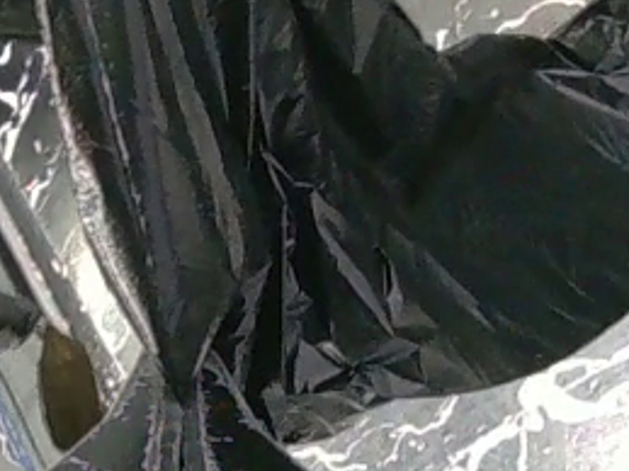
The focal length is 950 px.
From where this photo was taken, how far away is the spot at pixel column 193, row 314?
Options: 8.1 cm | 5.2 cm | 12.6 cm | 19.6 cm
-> 12.6 cm
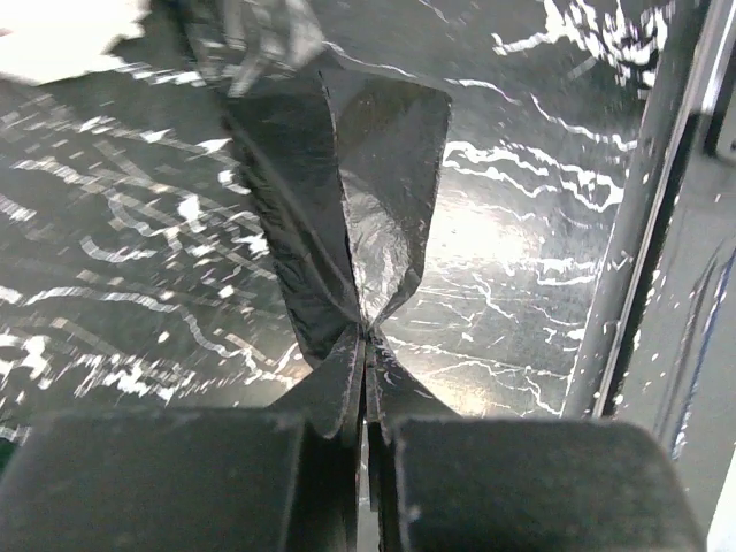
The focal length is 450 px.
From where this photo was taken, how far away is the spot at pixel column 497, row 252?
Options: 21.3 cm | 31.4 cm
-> 31.4 cm
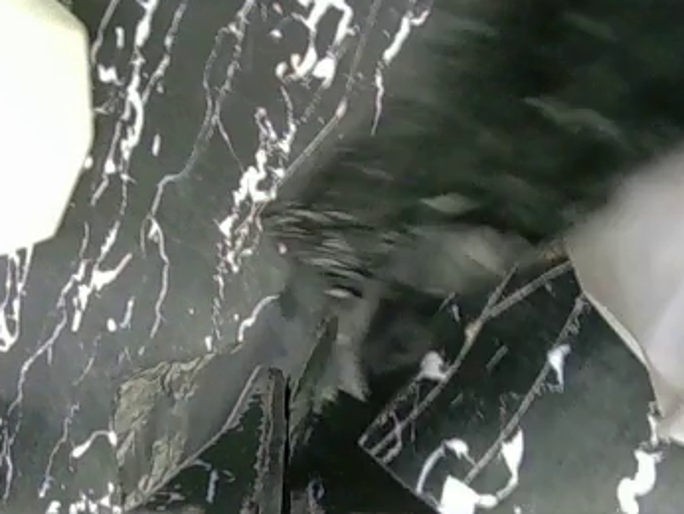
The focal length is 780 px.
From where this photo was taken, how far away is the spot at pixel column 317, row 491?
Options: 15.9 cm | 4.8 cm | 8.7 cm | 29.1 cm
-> 8.7 cm
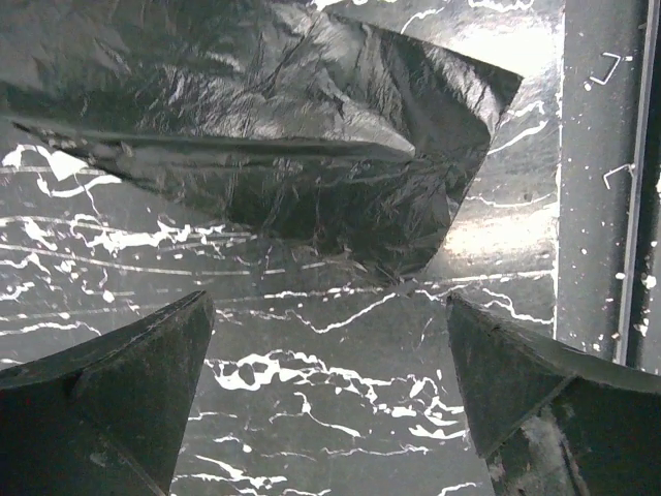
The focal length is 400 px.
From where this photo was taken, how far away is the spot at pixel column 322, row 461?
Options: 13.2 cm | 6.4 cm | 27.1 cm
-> 27.1 cm
